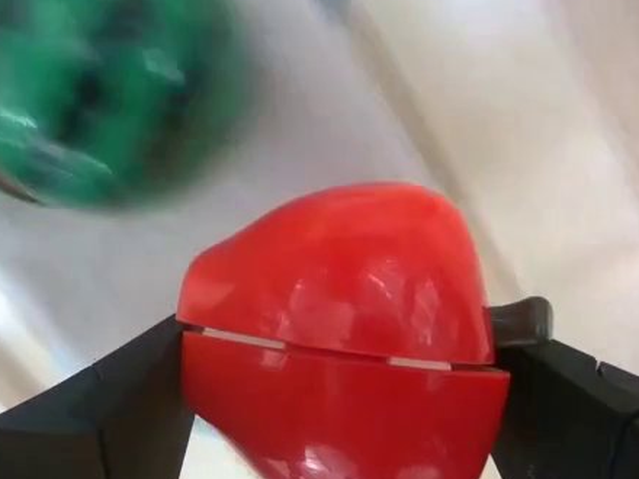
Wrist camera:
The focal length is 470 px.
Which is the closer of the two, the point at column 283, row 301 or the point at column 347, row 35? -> The point at column 283, row 301
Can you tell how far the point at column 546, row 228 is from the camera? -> 15.5 centimeters
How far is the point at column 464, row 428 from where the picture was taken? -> 7.3 centimeters
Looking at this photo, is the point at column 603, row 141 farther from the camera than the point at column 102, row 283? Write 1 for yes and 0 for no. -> 0
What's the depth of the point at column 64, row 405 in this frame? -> 5.9 centimeters
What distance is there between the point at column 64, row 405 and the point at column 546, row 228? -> 14.5 centimeters
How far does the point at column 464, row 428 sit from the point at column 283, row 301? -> 3.4 centimeters
